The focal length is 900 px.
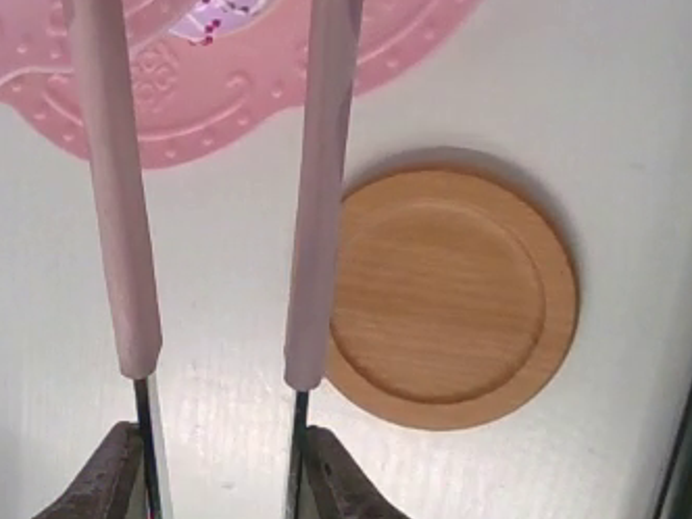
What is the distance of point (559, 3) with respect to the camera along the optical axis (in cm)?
27.0

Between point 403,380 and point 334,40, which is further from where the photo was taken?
point 403,380

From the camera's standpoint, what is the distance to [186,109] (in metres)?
0.29

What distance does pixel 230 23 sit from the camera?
0.887ft

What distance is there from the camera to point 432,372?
30.2 centimetres

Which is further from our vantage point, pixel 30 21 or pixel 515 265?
pixel 515 265

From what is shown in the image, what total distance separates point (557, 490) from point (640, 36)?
14.8 cm

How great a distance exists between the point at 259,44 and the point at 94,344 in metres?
0.13

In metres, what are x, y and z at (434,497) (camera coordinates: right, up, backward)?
(0.031, -0.085, -0.321)

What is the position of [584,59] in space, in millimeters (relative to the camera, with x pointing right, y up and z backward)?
(67, 57, -273)

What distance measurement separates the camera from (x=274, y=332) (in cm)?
31.5

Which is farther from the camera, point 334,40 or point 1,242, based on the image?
point 1,242

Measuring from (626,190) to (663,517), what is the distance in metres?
0.11

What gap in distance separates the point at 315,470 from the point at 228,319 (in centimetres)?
20.1

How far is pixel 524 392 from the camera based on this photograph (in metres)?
0.30

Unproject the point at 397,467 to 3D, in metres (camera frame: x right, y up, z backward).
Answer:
(0.018, -0.075, -0.320)

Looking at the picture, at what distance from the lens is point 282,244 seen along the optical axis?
0.999 feet

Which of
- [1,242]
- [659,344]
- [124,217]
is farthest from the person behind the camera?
[1,242]

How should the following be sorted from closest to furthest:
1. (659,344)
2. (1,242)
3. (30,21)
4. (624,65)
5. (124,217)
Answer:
(124,217) < (30,21) < (624,65) < (659,344) < (1,242)

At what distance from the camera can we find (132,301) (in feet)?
0.39

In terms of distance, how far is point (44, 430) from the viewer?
1.134 ft

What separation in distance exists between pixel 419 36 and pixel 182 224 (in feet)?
0.34
